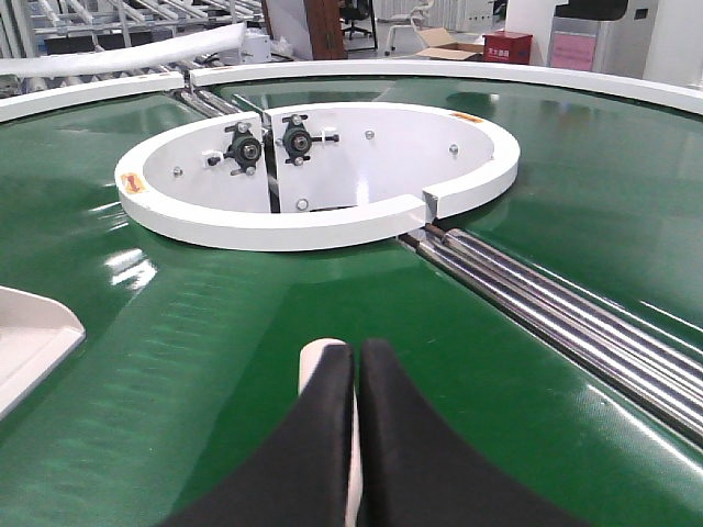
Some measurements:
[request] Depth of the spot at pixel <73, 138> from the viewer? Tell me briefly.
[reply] Its depth is about 1079 mm.
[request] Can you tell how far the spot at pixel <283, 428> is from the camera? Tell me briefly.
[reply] Roughly 86 mm from the viewpoint.
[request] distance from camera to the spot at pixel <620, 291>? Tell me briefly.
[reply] About 573 mm from the camera.
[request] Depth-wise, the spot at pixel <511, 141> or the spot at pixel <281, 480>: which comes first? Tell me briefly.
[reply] the spot at pixel <281, 480>
